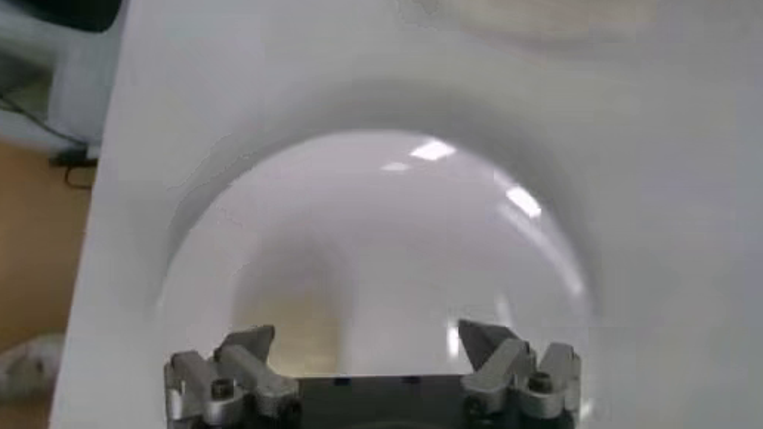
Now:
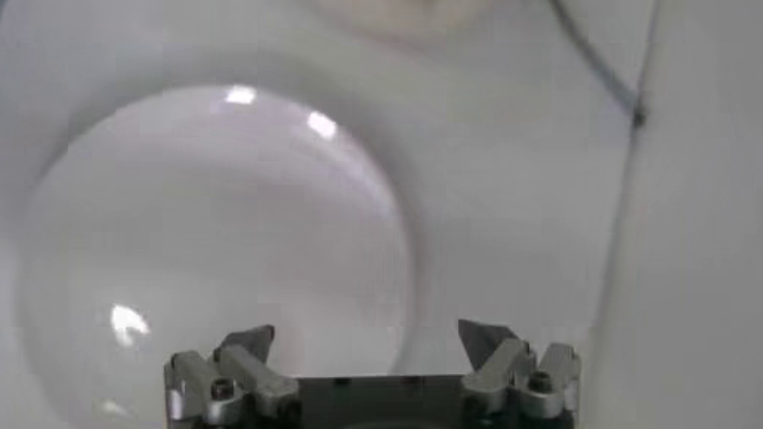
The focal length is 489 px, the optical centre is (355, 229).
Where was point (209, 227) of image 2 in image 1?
[354, 291]
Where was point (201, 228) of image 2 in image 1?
[346, 293]
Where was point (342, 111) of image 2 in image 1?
[495, 140]
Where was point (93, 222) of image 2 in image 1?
[231, 297]
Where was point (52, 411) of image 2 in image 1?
out of view
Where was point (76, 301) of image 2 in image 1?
hidden
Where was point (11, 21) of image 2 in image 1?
[128, 83]
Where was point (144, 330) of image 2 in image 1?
hidden
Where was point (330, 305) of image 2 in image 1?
hidden
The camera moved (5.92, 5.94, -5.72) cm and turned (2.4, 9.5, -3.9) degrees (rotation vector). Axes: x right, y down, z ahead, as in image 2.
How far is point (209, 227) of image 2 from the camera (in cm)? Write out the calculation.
Same point in image 1: (354, 291)
Lens distortion: small
Without the rotation = (354, 291) rotated by (-2.4, -9.5, 3.9) degrees = (267, 310)
Disparity in y = 310 − 227 = 83 px
Pixels from centre = 310 − 229 = 81 px
Depth = (focal length × move down − pixels from centre × move ahead) ÷ disparity = (489 × 5.94 − 81 × (-5.72)) ÷ 83 = (2904.66 − (-463.32)) ÷ 83 = 3367.98 ÷ 83 = 40.6 cm
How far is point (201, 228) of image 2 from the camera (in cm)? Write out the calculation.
Same point in image 1: (346, 293)
Lens distortion: small
Without the rotation = (346, 293) rotated by (-2.4, -9.5, 3.9) degrees = (258, 312)
Disparity in y = 312 − 228 = 84 px
Pixels from centre = 312 − 229 = 83 px
Depth = (focal length × move down − pixels from centre × move ahead) ÷ disparity = (489 × 5.94 − 83 × (-5.72)) ÷ 84 = (2904.66 − (-474.76)) ÷ 84 = 3379.42 ÷ 84 = 40.2 cm
